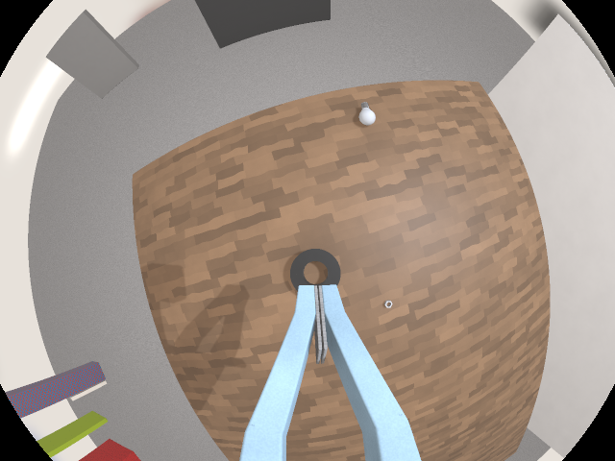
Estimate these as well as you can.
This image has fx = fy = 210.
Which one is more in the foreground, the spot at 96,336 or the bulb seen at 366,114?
bulb seen at 366,114
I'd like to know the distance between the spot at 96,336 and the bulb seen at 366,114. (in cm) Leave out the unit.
214.1
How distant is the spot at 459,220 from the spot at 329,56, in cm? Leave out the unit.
129.1
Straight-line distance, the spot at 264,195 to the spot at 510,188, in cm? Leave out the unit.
44.3
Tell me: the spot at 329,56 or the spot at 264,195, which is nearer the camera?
spot at 264,195
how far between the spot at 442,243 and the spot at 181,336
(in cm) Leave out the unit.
43.9
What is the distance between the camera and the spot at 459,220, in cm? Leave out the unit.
27.0
